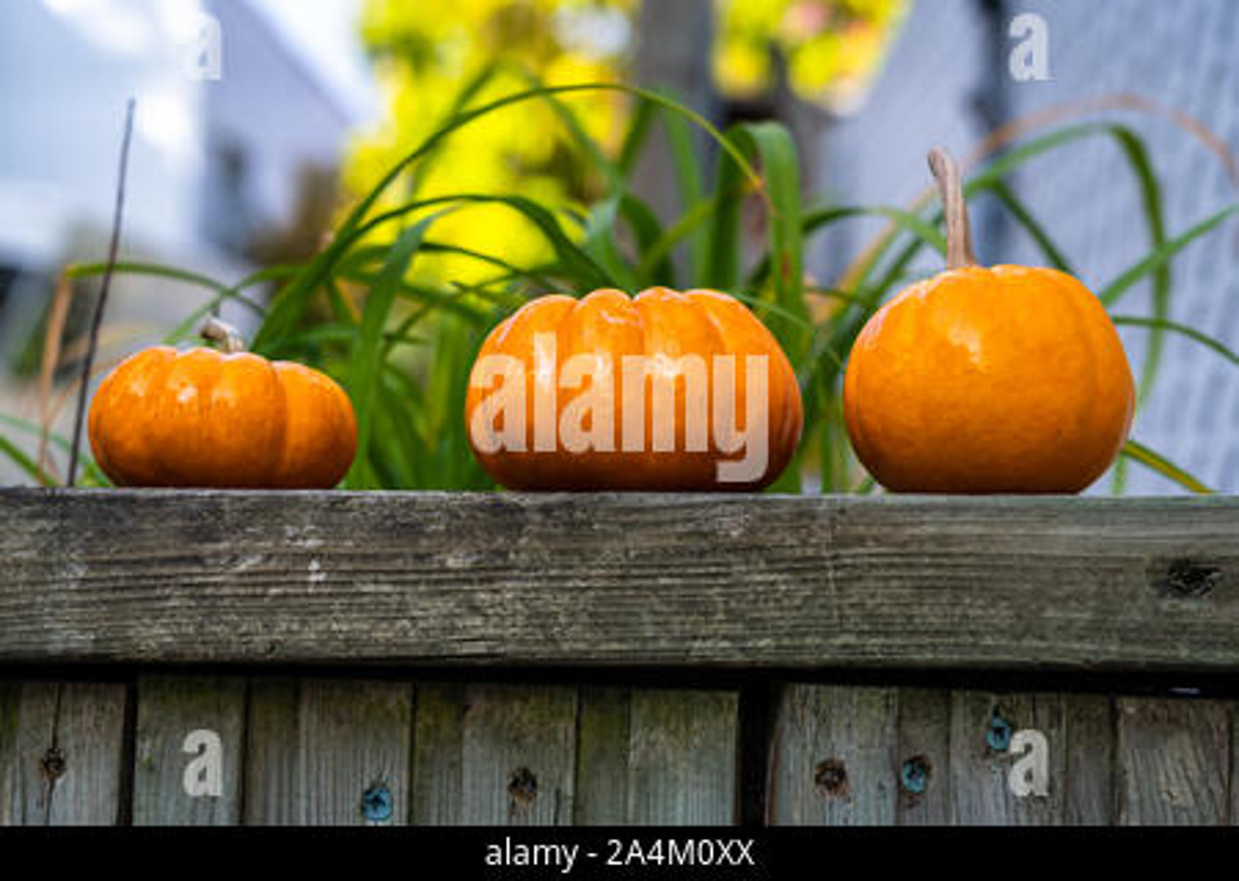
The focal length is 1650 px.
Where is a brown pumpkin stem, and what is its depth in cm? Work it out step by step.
Location: (954, 210)
Opposite edges: (940, 147), (965, 265)
Size in the image = √((965 - 940)² + (265 - 147)²) = 121 px
True size ≈ 3.5 cm
Distance from the camera = focal length · true size / size in the image = 1650 · 3.5 / 121 = 47.7 cm
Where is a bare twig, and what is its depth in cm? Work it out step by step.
Location: (103, 295)
Opposite edges: (70, 485), (136, 100)
Size in the image = √((136 - 70)² + (485 - 100)²) = 391 px
True size ≈ 11.9 cm
Distance from the camera = focal length · true size / size in the image = 1650 · 11.9 / 391 = 50.2 cm
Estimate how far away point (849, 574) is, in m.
0.415
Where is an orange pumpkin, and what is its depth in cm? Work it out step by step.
Location: (987, 378)
Opposite edges: (854, 348), (1132, 411)
Size in the image = √((1132 - 854)² + (411 - 348)²) = 285 px
True size ≈ 7.7 cm
Distance from the camera = focal length · true size / size in the image = 1650 · 7.7 / 285 = 44.6 cm
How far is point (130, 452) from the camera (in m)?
0.470
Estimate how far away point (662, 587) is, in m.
0.417
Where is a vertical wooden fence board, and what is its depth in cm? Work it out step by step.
Location: (172, 758)
Opposite edges: (177, 824), (196, 678)
Size in the image = √((196 - 177)² + (824 - 678)²) = 147 px
True size ≈ 4.0 cm
Distance from the camera = focal length · true size / size in the image = 1650 · 4.0 / 147 = 44.9 cm
